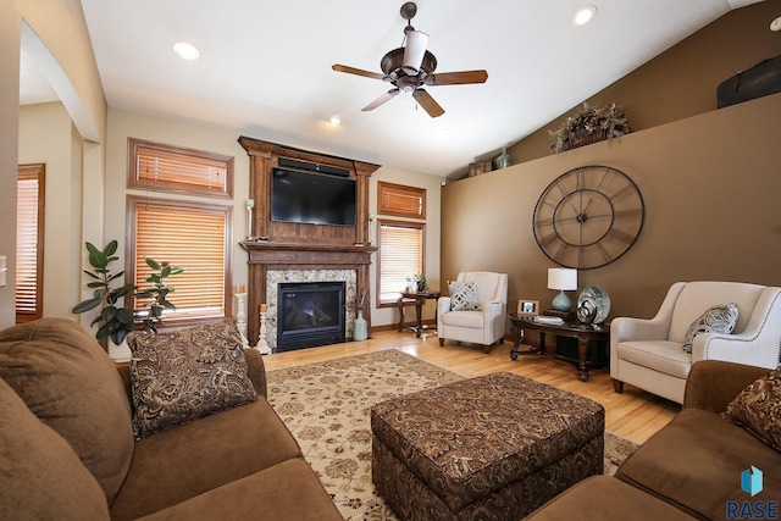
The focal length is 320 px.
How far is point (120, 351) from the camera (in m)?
3.18
